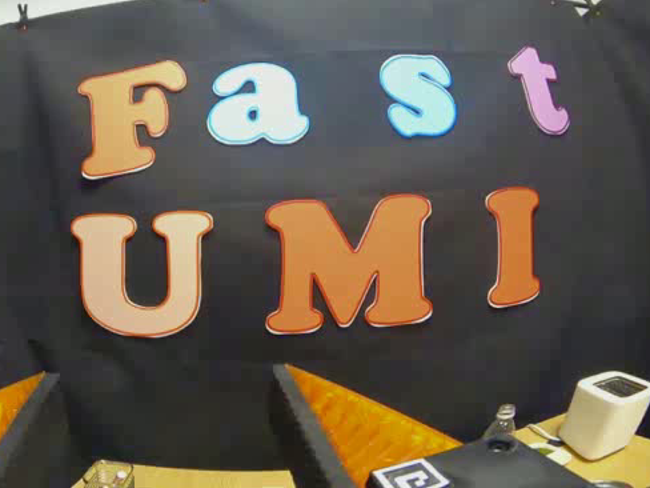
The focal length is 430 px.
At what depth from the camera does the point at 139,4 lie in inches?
35.62

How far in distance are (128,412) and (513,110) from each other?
4.043 feet

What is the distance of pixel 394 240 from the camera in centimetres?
90.8

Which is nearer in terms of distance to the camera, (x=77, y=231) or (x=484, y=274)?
(x=77, y=231)

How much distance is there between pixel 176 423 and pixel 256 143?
0.722 m

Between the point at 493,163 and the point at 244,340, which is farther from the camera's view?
the point at 493,163

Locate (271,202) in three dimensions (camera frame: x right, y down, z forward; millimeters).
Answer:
(-112, -99, 883)

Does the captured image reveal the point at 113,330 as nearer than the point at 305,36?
Yes

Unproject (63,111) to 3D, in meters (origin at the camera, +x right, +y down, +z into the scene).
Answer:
(-0.621, -0.365, 0.841)

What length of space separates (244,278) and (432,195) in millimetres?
458

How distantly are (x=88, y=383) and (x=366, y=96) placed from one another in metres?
0.977

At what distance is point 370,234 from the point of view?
90.0 centimetres

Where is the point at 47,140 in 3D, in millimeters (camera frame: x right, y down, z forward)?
(-654, -277, 830)

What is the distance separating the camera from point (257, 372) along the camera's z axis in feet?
2.811

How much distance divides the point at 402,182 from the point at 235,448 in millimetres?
745

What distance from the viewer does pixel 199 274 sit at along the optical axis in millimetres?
850

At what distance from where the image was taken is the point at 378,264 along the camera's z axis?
2.953 ft

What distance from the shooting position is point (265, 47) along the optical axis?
3.027 ft

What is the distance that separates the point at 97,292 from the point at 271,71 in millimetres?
699

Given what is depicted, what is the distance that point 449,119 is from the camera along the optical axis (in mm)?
959

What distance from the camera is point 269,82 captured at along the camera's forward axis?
91.2cm
